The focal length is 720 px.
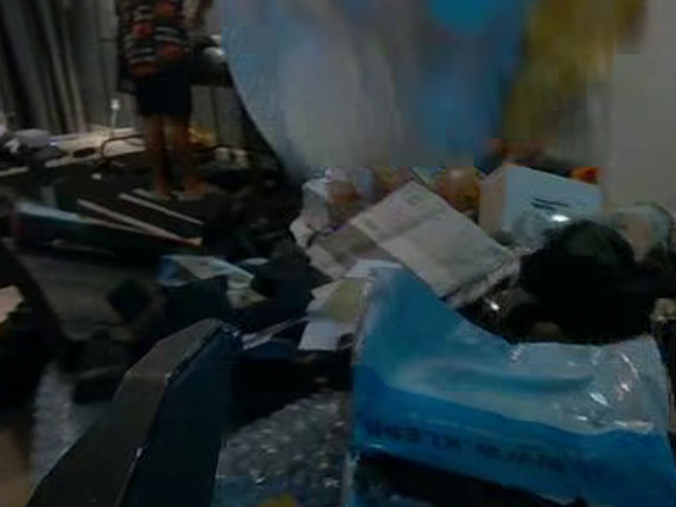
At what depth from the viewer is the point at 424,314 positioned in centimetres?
40.2

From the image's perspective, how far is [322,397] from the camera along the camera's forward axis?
1.155 ft

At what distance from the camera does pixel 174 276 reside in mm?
512

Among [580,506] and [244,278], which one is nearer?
[580,506]

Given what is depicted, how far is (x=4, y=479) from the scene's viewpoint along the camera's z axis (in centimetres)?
44.6

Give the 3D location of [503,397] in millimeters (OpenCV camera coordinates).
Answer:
(86, 74, 364)

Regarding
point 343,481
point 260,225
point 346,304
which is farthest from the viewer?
point 260,225

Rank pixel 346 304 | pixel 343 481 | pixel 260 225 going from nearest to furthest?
pixel 343 481 < pixel 346 304 < pixel 260 225

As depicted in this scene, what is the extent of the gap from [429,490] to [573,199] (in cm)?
46.3

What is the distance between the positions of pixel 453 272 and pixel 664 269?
0.537ft

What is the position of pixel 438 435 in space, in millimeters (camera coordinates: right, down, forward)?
(46, 83, 322)

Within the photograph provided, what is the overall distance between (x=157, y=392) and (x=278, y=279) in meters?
0.347

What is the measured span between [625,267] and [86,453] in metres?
0.434

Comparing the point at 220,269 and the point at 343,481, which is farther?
the point at 220,269

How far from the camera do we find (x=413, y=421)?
32.8cm

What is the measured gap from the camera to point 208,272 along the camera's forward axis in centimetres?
51.9

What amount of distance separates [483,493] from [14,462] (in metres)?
0.316

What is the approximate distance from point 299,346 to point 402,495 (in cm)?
14.1

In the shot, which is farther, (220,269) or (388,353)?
(220,269)

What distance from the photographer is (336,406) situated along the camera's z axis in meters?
0.342

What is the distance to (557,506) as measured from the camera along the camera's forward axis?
0.289 m

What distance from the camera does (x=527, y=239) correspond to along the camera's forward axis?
0.614 meters

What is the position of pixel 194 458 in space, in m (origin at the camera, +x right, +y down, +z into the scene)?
(-0.017, 0.025, 0.088)
